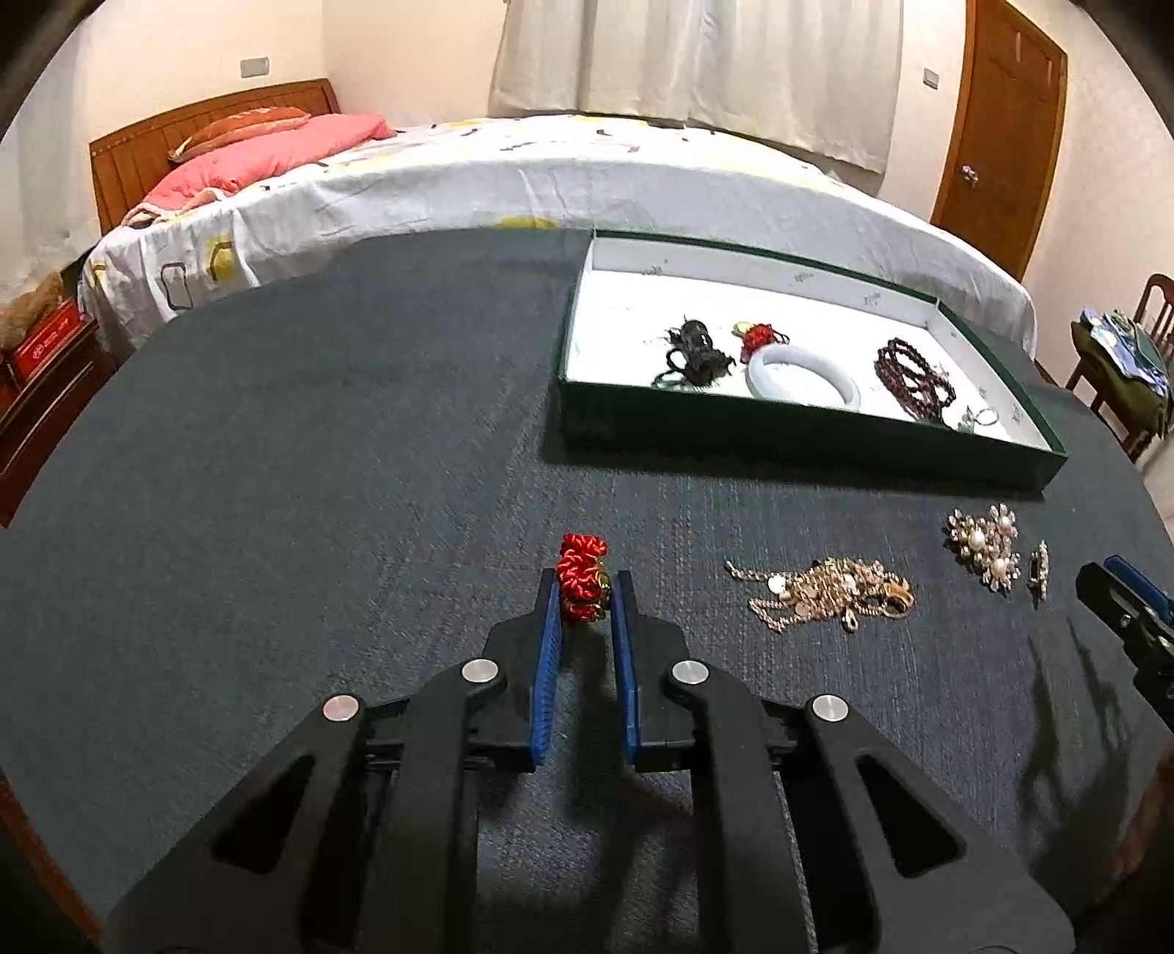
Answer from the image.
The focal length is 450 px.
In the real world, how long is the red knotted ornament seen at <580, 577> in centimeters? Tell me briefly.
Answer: close to 2.3 cm
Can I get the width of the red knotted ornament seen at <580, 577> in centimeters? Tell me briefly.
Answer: Around 1.3 cm across.
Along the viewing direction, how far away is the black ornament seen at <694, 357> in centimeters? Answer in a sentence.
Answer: The camera is 22.6 cm from the black ornament seen at <694, 357>.
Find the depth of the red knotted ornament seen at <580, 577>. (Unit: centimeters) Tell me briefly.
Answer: Estimated at 11.5 cm.
